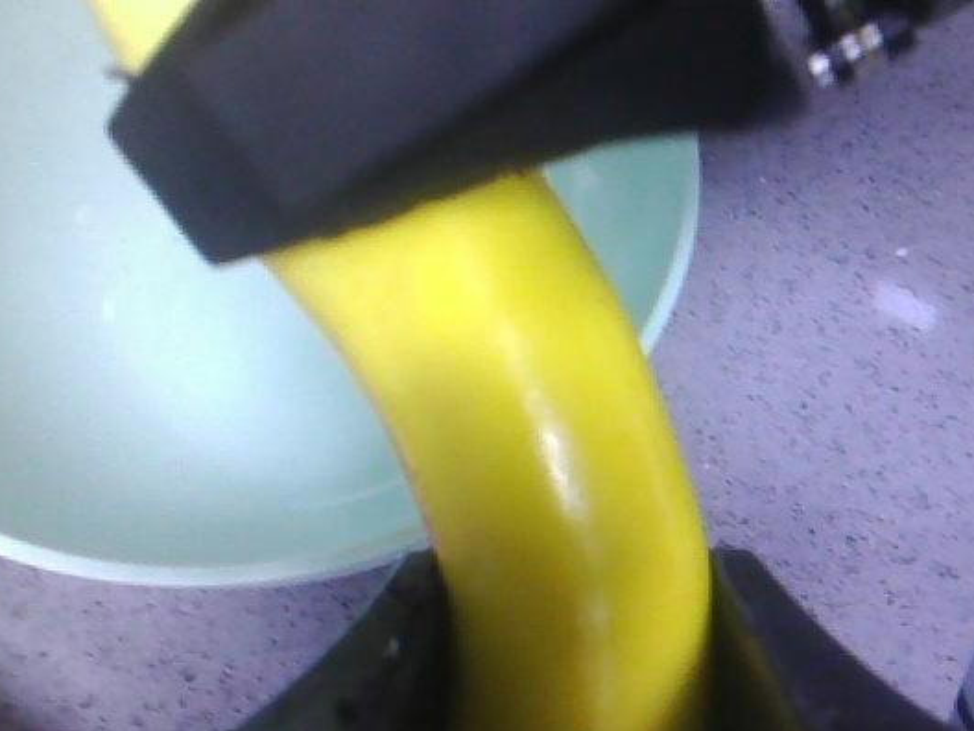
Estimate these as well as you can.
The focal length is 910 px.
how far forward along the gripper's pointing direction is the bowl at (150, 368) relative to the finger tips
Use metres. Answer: About 0.146 m.
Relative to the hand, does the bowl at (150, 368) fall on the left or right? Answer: Left for the bowl at (150, 368).
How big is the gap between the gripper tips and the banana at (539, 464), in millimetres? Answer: Something like 36 mm.
